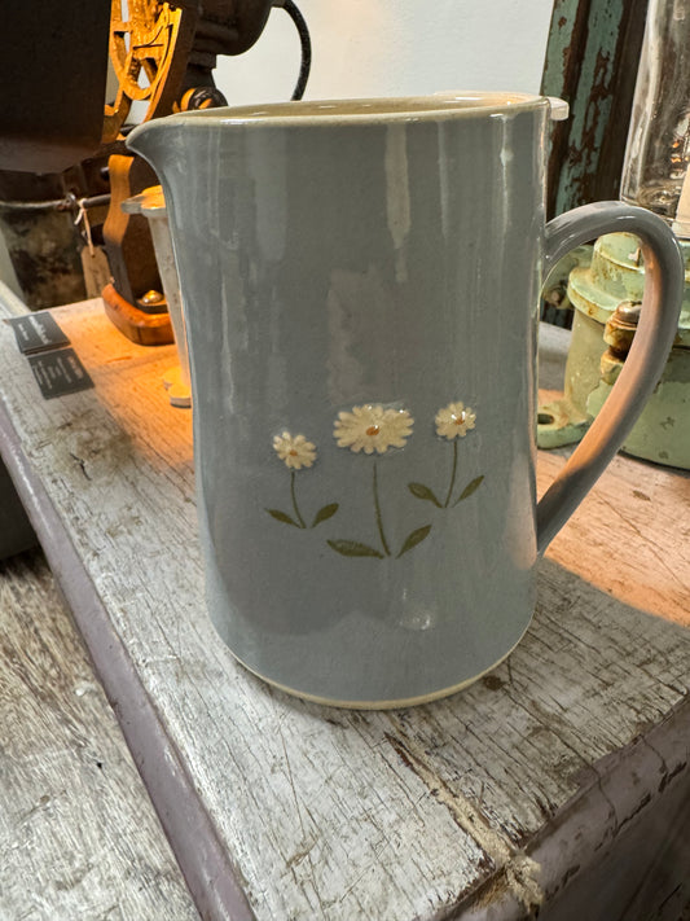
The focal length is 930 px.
| breadth of the jug handle @ x=640, y=350 | 1.8 inches |
| breadth of the ceramic pitcher | 6.3 inches |
| breadth of the small price tag @ x=60, y=372 | 1.6 inches |
| camera range to the jug handle @ x=640, y=350 | 11.3 inches |
| nearest to cam (the ceramic pitcher|the jug base) | The ceramic pitcher |
